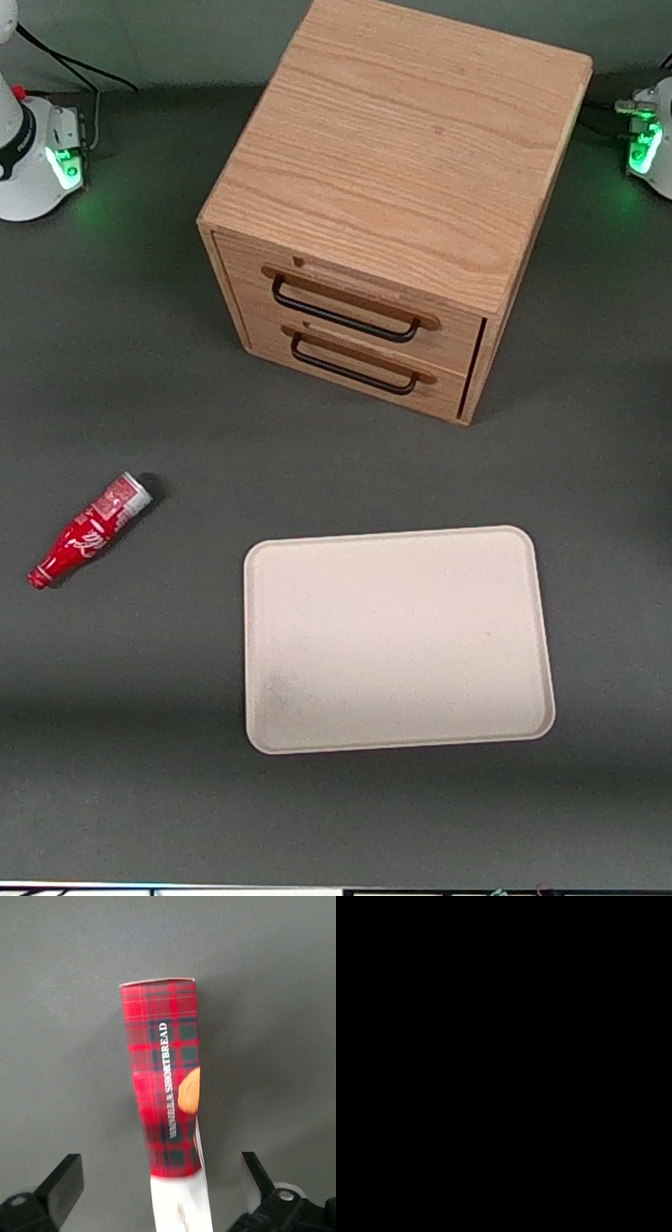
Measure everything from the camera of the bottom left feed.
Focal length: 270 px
Measured from the camera, the box seen at (x=164, y=1078) is 16 centimeters away.
A straight line from pixel (x=55, y=997) to the box seen at (x=164, y=1078) would be 14 centimeters long.
The camera is separated from pixel (x=127, y=1079) by 26 centimeters.
Measured from the camera, pixel (x=159, y=1137) is 17 centimeters away.
The estimated depth of pixel (x=55, y=997) from the camera is 24 centimeters.
From the viewpoint of this photo, pixel (x=272, y=974) is 24 centimeters away.
The camera is separated from pixel (x=180, y=1162) by 17 centimeters.
The camera is separated from pixel (x=134, y=1009) by 16 centimeters.
